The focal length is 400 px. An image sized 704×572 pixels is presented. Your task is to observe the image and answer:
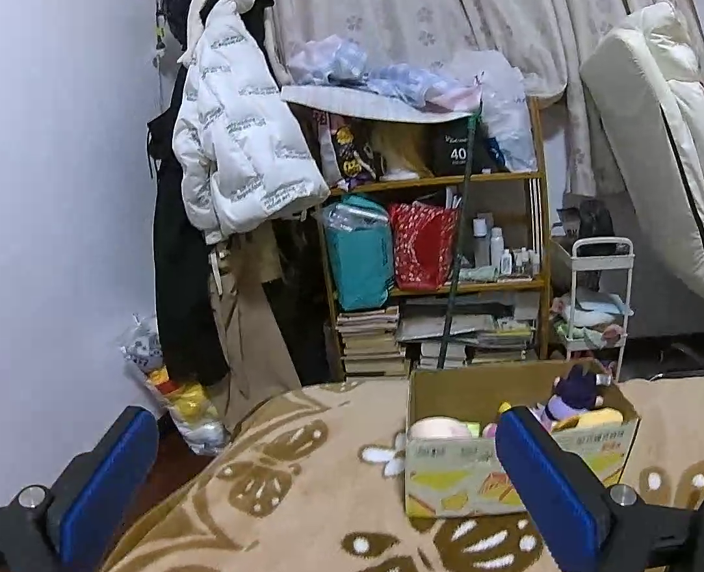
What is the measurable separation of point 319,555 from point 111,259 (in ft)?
3.574

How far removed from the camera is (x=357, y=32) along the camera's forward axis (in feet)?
4.102

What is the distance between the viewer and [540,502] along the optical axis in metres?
0.077

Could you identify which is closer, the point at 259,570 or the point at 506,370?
the point at 259,570

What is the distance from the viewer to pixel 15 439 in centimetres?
71.0

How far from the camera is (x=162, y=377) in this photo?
1.088 m

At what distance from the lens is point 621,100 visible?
80.8 cm

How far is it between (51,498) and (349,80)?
1219 millimetres

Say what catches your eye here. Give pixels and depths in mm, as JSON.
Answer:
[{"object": "tan blanket", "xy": [267, 571], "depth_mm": 318}, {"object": "box", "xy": [463, 481], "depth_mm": 347}]

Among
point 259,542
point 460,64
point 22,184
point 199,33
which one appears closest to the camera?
point 259,542

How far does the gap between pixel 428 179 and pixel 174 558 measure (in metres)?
1.068

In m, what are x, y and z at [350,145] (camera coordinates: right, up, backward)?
(-0.002, 0.407, -1.112)

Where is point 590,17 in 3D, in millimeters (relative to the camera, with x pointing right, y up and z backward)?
(838, 920, -965)

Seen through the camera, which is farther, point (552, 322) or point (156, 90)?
point (156, 90)

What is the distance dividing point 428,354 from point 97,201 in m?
1.150

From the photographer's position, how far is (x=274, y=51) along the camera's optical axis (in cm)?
117.7

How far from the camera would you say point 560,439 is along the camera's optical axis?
0.317 m

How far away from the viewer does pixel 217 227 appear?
102.2 centimetres
